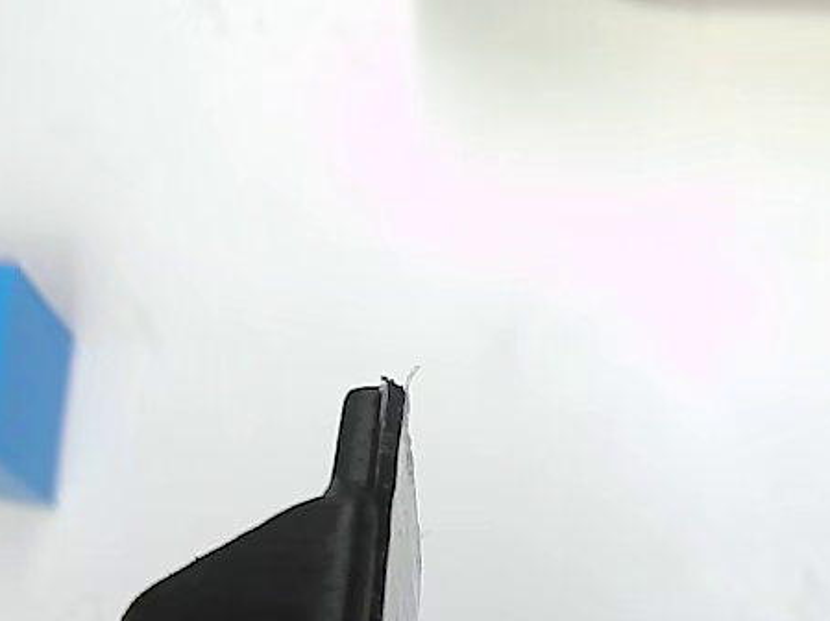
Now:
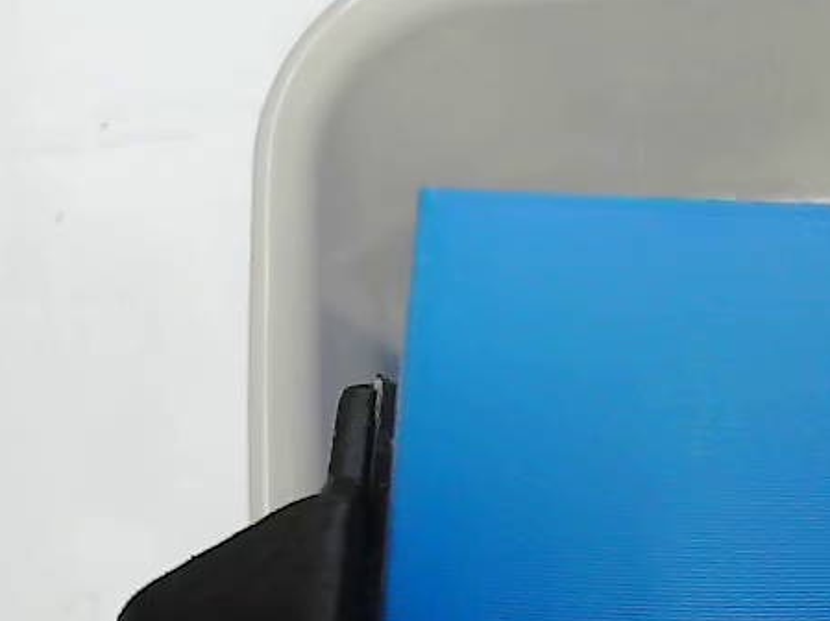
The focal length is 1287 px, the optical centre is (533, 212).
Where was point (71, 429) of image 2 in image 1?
out of view
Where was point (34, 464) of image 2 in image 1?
out of view
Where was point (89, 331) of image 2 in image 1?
out of view
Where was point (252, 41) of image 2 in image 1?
out of view
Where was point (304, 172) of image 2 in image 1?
out of view
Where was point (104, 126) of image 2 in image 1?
out of view
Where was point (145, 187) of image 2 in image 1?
out of view
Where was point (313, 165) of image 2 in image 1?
out of view
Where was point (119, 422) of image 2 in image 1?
out of view
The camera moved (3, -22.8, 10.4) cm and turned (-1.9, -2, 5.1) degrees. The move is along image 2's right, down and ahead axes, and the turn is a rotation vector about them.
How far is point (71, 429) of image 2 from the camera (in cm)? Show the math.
In image 1: out of view, so can't triangulate
Depth by eye ≈ 34.9 cm
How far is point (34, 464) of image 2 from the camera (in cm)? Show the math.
In image 1: out of view, so can't triangulate
Depth by eye ≈ 34.9 cm
